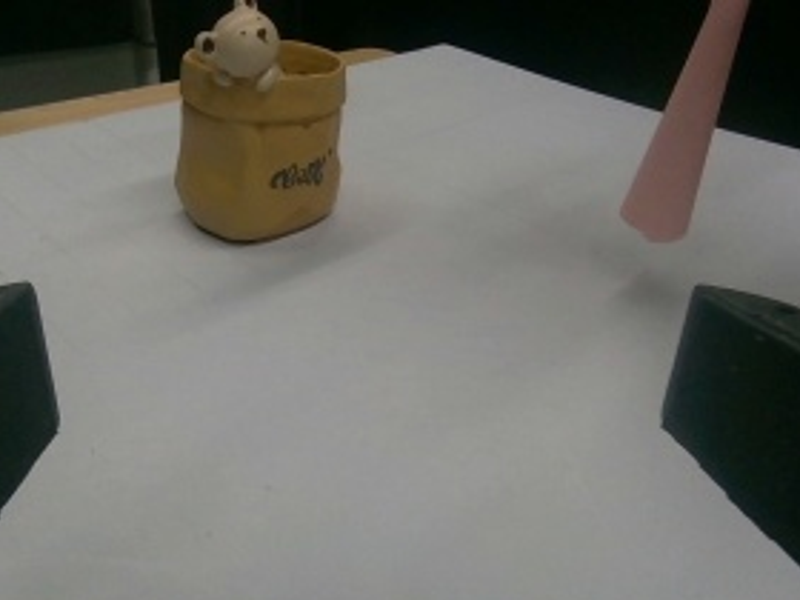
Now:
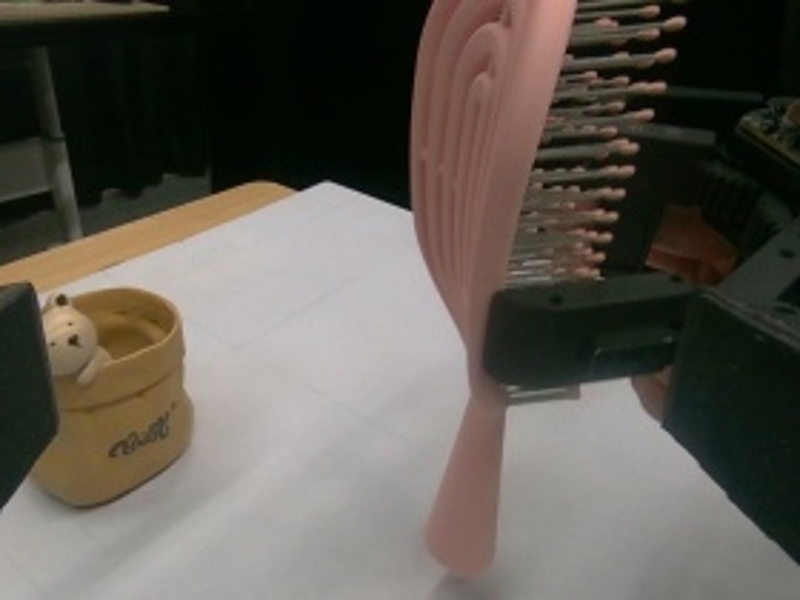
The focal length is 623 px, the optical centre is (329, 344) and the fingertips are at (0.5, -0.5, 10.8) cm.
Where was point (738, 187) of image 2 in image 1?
out of view
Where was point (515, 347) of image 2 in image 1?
out of view
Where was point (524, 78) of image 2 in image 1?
out of view
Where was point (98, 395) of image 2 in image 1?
[272, 110]
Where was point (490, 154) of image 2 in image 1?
out of view
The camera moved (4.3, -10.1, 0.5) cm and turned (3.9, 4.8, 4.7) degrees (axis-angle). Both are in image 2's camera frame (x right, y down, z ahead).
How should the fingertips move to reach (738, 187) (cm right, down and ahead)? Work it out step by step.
Same point in image 1: out of view, so can't triangulate
Depth ≈ 16.6 cm
Right of the camera = (x - centre x) * depth / focal length = (738 - 329) * 16.6 / 623 = 10.9 cm
Down from the camera = (y - centre y) * depth / focal length = (187 - 344) * 16.6 / 623 = -4.2 cm
Offset = (right, down, depth) - fingertips = (10.9, -4.2, 16.6) - (0.5, -0.5, 10.8) = (10.4, -3.7, 5.8) cm
Is that point where the fingertips would close? no
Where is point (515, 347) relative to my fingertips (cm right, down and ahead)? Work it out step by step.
Same point in image 1: out of view, so can't triangulate
Depth ≈ 12.9 cm
Right of the camera = (x - centre x) * depth / focal length = (515 - 329) * 12.9 / 623 = 3.9 cm
Down from the camera = (y - centre y) * depth / focal length = (347 - 344) * 12.9 / 623 = 0.1 cm
Offset = (right, down, depth) - fingertips = (3.9, 0.1, 12.9) - (0.5, -0.5, 10.8) = (3.4, 0.6, 2.1) cm
Is that point where the fingertips would close? no
